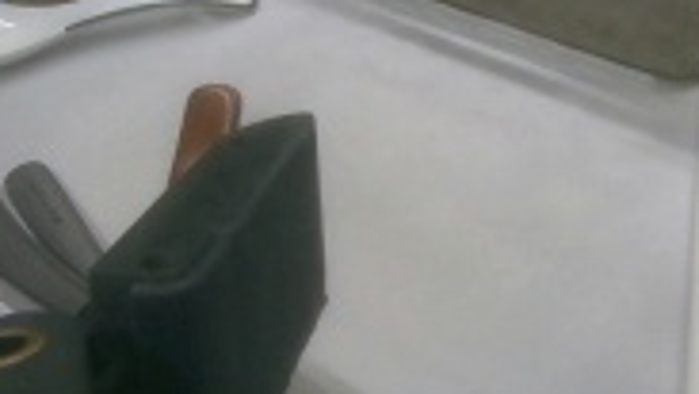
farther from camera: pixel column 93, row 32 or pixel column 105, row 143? Pixel column 93, row 32
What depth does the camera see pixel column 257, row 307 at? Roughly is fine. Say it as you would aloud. Eight centimetres
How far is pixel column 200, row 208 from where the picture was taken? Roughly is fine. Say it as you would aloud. Eight centimetres
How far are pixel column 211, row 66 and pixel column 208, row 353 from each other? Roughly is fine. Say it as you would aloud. Twenty-five centimetres
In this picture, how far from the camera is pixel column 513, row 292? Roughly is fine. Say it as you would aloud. Twenty-two centimetres
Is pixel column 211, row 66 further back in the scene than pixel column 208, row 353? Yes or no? Yes
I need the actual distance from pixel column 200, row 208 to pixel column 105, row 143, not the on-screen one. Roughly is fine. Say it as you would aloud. Twenty-three centimetres
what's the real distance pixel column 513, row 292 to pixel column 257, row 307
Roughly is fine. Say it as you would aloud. Fifteen centimetres
